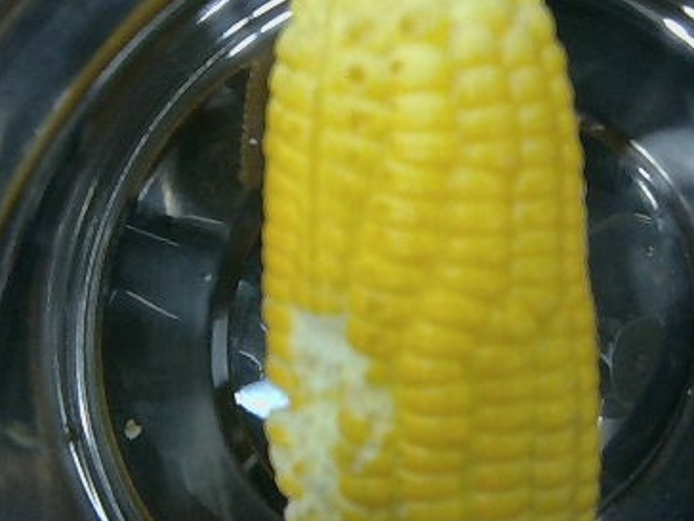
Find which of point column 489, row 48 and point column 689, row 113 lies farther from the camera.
Point column 689, row 113.
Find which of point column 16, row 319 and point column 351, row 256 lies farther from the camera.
Point column 16, row 319.
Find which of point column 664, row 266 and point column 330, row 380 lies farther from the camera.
Point column 664, row 266.
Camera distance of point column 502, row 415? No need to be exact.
About 11 cm.
